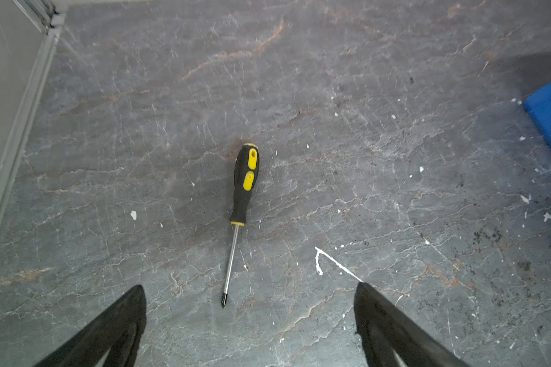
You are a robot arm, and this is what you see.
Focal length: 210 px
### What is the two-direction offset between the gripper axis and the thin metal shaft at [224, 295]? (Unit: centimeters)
left 2.4, then down 9.8

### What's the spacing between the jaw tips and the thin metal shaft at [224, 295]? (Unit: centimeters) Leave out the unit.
12.5

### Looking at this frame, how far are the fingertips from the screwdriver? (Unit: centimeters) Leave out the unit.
14.8

